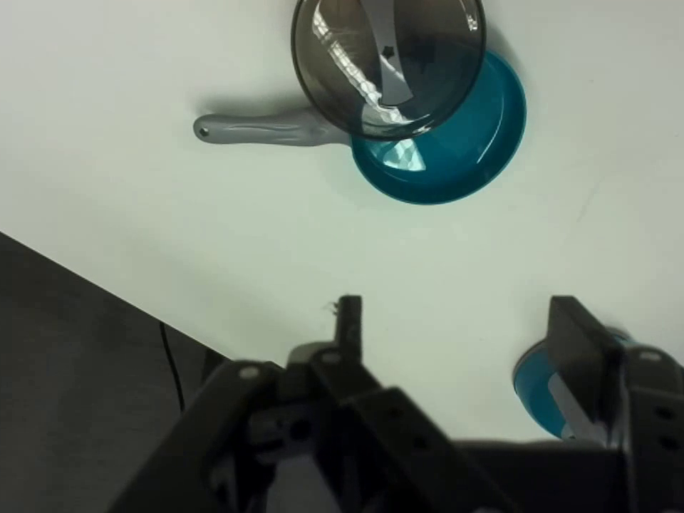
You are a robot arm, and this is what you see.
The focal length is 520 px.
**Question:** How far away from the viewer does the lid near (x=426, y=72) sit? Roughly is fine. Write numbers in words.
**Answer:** Twelve inches.

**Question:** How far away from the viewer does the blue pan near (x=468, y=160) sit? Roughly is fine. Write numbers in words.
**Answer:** Fifteen inches.

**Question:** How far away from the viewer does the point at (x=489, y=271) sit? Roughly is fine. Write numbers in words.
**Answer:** Eighteen inches.

